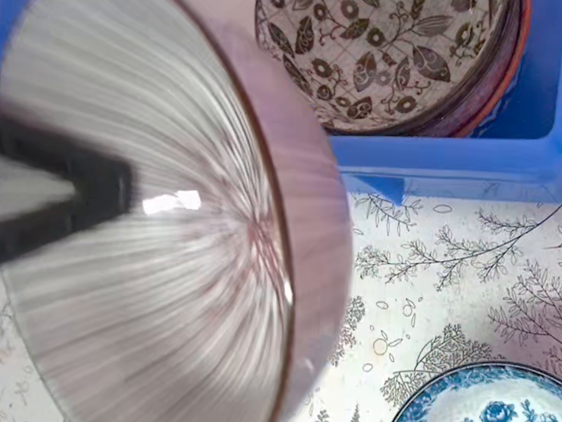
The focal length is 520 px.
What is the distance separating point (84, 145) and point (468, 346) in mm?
193

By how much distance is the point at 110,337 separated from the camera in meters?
0.188

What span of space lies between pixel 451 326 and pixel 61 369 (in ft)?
0.584

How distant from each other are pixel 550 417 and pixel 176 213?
0.177 meters

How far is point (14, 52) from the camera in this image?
0.185 metres

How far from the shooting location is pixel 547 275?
9.52 inches

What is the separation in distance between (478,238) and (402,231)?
0.047 meters

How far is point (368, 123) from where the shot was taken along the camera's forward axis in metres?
0.250

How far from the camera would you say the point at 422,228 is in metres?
0.291

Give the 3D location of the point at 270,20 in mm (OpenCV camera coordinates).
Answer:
(-1, -81, 261)

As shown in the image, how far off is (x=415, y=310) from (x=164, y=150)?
0.166 metres

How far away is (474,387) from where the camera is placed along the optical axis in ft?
0.702

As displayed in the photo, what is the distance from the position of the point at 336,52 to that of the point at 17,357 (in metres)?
0.363

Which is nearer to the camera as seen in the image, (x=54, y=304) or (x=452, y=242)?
(x=54, y=304)

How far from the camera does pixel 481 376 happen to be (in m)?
0.206

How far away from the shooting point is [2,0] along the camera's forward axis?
0.394 meters

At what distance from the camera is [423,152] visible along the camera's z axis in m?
0.193

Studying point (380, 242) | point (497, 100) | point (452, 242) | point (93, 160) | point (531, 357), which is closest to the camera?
point (93, 160)

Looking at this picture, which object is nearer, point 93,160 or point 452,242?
point 93,160

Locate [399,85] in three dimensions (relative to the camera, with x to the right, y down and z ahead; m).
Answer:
(0.061, -0.059, 0.264)

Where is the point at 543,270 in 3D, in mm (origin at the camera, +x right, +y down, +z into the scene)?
(135, 28, 243)

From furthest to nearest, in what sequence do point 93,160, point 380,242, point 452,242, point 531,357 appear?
point 380,242
point 452,242
point 531,357
point 93,160

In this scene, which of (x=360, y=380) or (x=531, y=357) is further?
(x=360, y=380)
